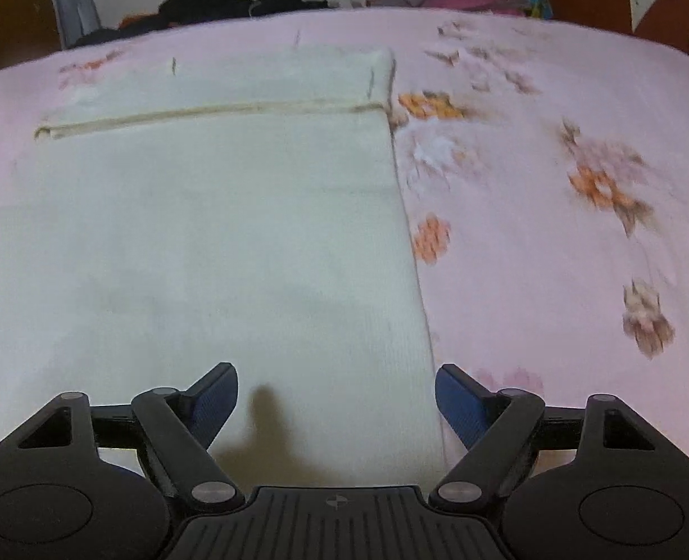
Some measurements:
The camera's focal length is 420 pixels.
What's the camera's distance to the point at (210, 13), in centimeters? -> 126.1 cm
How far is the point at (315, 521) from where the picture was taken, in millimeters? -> 52 mm
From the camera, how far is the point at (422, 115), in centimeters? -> 36.7 cm
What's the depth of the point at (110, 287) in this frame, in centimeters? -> 22.5 cm
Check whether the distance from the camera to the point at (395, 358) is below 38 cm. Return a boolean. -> True
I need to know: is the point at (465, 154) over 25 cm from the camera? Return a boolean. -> True
